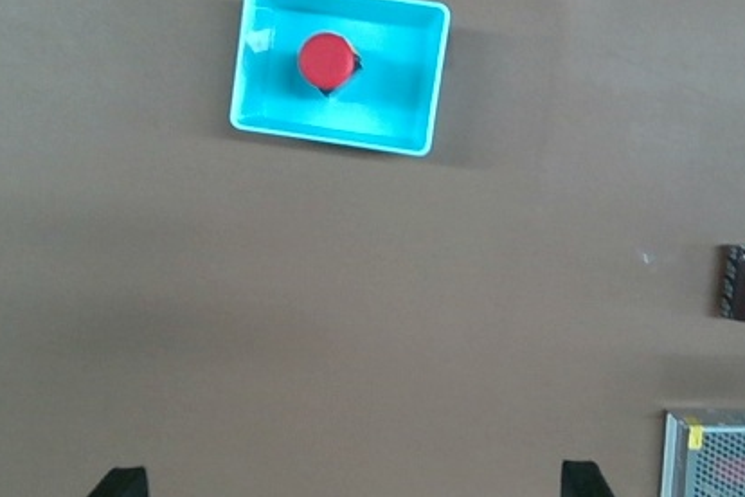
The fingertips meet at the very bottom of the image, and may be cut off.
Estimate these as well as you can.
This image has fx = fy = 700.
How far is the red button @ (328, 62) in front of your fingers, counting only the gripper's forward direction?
33.3 centimeters

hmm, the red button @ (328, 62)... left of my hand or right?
Left

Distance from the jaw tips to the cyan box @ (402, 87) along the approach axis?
41.2 centimeters

